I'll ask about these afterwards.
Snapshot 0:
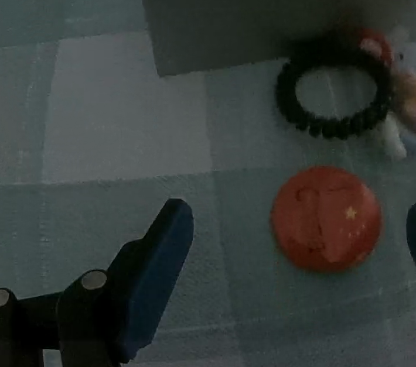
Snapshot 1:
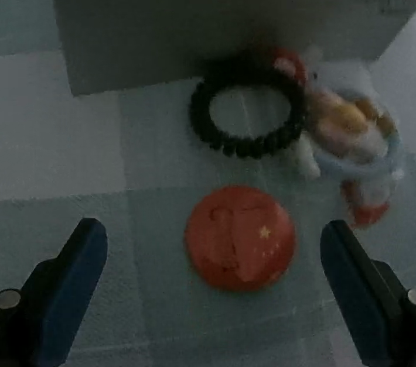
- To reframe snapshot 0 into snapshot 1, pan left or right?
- Right.
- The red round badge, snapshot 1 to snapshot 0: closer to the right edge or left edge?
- Right edge.
